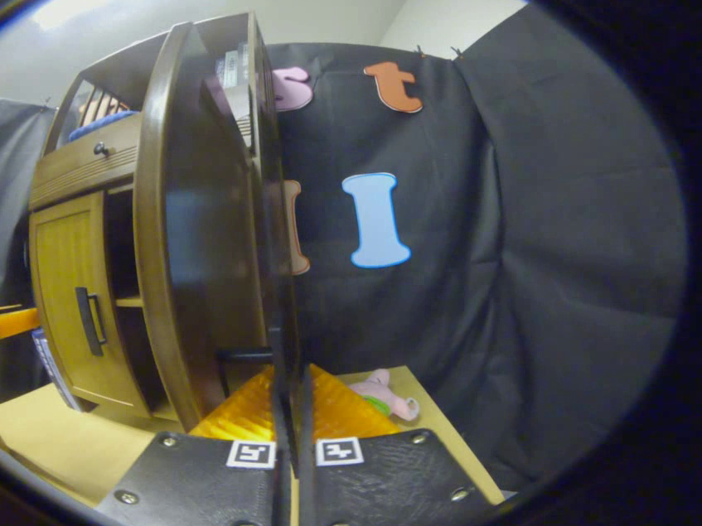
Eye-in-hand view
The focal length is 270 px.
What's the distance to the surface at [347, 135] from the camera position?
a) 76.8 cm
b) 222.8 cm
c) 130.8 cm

a

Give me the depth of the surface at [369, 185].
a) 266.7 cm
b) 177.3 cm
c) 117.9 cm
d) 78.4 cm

d

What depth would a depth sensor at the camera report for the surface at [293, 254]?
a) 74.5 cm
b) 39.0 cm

a

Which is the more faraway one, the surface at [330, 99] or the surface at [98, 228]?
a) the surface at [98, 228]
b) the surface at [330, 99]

b

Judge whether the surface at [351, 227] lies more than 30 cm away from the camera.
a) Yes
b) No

a

